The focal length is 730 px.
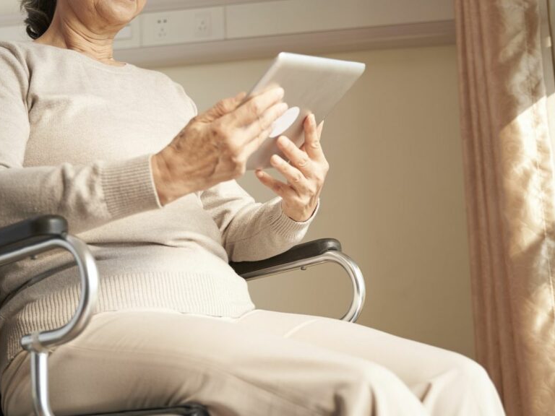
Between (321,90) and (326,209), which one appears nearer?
(321,90)

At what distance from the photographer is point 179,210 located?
4.26 feet

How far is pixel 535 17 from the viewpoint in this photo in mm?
1934

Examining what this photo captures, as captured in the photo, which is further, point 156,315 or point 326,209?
point 326,209

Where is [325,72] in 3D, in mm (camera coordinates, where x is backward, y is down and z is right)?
(-1108, -206, 73)

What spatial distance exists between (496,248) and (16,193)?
1.47 meters

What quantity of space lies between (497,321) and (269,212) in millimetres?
1022

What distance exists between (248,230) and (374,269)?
143 centimetres

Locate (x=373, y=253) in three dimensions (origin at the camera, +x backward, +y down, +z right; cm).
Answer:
(-282, 17, 37)

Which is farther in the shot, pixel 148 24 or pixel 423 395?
pixel 148 24

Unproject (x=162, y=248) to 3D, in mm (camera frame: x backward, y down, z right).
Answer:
(-1210, 67, -189)

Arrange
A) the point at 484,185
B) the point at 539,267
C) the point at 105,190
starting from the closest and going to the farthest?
the point at 105,190 → the point at 539,267 → the point at 484,185

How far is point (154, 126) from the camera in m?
1.38

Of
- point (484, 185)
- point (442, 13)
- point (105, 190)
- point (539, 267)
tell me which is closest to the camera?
point (105, 190)

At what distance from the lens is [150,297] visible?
1116 mm

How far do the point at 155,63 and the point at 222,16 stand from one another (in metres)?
0.35

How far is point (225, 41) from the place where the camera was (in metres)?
2.92

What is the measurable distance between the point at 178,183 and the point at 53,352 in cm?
30

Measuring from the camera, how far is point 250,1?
293 cm

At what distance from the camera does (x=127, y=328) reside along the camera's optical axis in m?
1.01

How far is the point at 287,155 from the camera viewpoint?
1.26 m

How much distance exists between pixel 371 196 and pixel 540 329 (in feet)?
3.70

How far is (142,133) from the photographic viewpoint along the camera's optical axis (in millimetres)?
1325
